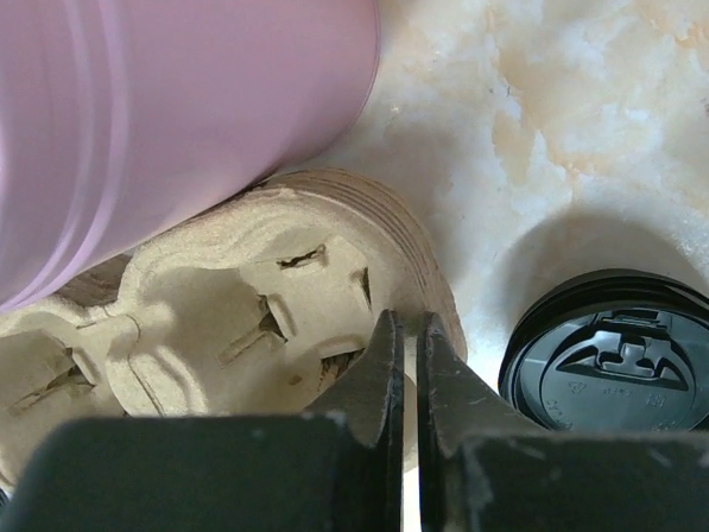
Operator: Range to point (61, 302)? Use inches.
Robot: 7.6 inches
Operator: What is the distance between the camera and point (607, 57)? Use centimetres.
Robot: 17.1 centimetres
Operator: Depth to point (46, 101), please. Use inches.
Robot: 2.7 inches
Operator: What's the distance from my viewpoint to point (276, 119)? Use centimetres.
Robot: 13.5 centimetres
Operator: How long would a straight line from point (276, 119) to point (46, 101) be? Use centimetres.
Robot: 7.0 centimetres
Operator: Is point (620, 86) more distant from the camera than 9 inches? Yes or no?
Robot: no
